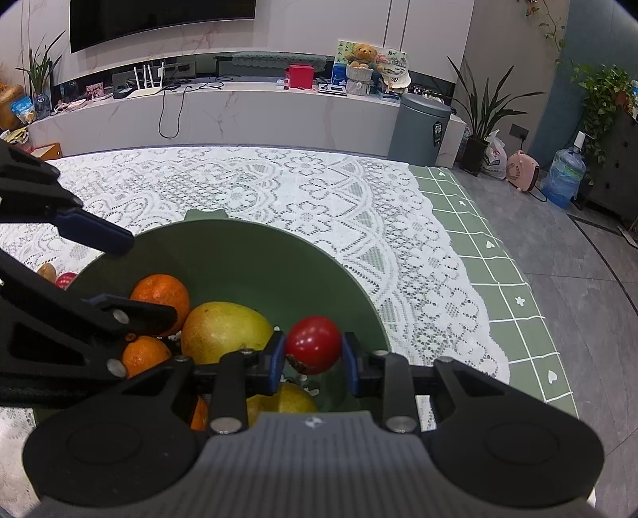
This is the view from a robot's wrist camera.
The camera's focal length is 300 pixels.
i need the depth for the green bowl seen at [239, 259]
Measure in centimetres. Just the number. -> 20.5
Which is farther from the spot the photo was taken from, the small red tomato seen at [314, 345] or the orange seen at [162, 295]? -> orange
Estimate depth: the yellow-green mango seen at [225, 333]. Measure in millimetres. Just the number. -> 162
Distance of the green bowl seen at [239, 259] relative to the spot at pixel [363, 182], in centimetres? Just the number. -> 28.2
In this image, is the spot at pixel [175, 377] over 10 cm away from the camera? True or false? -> false
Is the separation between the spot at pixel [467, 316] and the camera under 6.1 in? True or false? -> false
